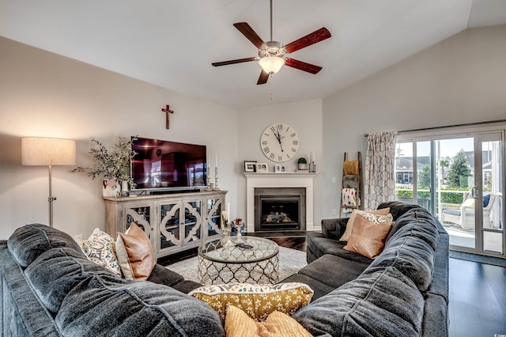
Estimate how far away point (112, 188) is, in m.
3.223
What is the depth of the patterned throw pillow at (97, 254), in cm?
163.6
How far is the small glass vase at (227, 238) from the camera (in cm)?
281.6
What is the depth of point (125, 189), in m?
3.264
